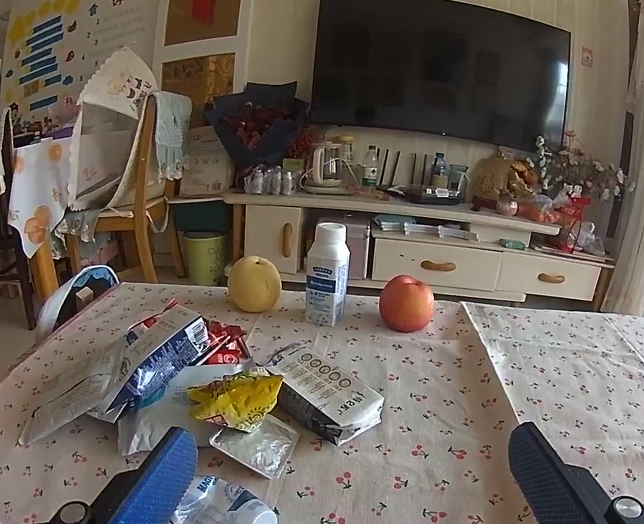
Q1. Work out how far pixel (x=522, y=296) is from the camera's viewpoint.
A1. 1.55m.

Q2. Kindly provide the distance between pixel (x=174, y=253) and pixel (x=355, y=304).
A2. 1.49m.

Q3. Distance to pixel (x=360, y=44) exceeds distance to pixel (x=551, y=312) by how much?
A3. 0.98m.

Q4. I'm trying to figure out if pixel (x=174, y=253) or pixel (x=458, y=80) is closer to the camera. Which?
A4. Pixel (x=458, y=80).

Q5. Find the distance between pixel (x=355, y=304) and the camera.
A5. 0.58m.

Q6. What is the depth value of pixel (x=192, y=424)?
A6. 0.29m.

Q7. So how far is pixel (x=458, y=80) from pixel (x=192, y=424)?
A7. 1.77m.

